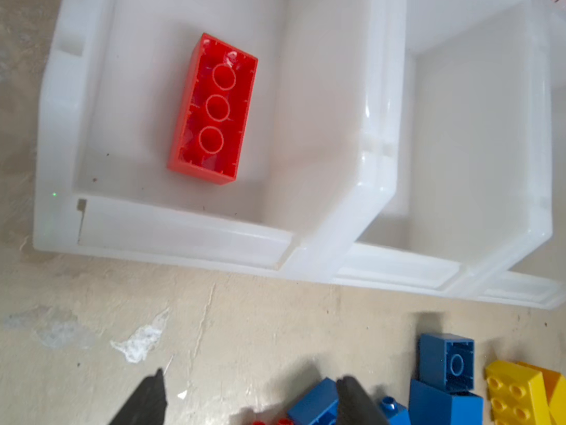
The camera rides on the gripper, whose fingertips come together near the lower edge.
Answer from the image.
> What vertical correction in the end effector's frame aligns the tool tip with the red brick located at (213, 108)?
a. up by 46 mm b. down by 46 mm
a.
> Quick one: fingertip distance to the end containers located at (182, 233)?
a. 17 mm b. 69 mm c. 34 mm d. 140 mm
b.
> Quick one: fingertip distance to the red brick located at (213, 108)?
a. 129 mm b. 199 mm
a.
